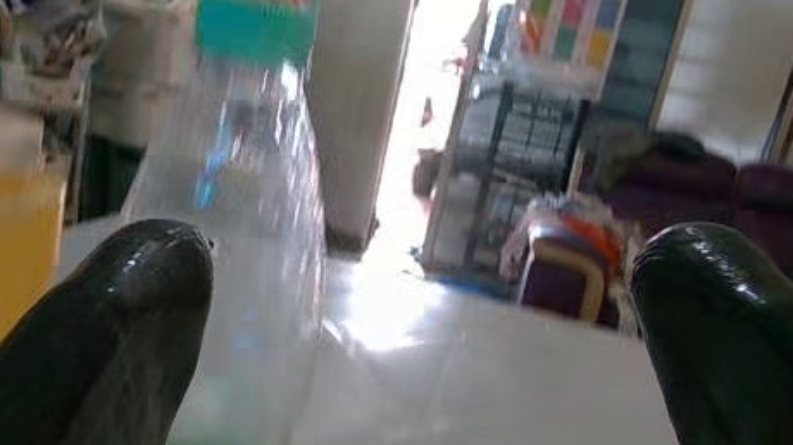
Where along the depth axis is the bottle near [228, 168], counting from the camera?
18.3 cm.

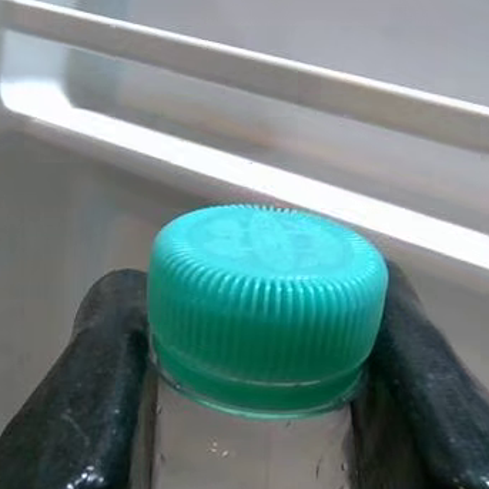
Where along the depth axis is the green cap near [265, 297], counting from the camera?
6.2 cm.

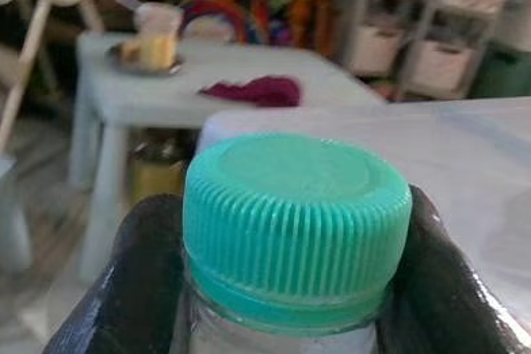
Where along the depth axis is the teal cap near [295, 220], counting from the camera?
6.4 cm.

